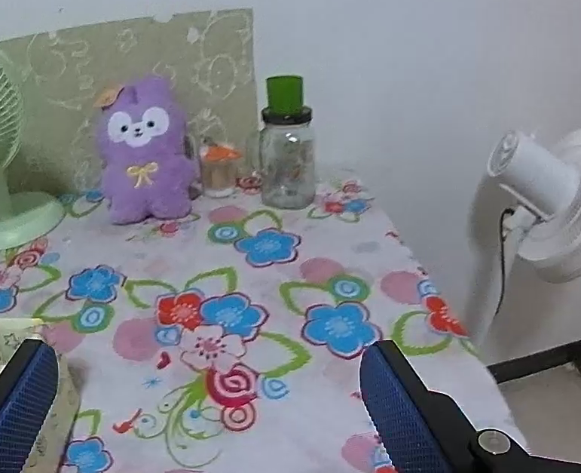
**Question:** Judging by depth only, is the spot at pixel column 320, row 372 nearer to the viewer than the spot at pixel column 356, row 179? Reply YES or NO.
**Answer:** YES

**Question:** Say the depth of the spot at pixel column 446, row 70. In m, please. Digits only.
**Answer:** 0.774

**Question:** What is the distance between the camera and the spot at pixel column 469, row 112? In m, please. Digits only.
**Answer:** 0.820

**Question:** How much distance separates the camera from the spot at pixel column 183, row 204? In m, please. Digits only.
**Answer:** 0.663

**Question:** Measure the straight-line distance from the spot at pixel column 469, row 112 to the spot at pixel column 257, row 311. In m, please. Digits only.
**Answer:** 0.594

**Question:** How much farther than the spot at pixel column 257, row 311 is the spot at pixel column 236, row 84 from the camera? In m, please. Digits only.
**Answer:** 0.241

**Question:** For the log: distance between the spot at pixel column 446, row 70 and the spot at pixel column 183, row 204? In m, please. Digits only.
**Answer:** 0.522

